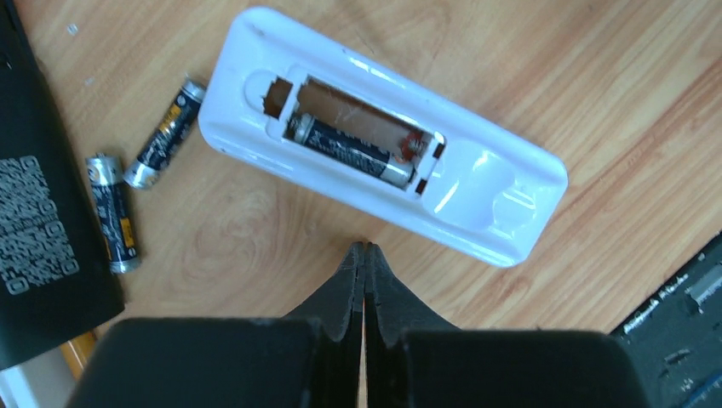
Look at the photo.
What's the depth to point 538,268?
Around 166 mm.
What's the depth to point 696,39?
Around 150 mm.
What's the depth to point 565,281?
Around 170 mm.
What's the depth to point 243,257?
Around 147 mm.
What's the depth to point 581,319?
Around 176 mm.
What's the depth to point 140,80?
Around 127 mm.
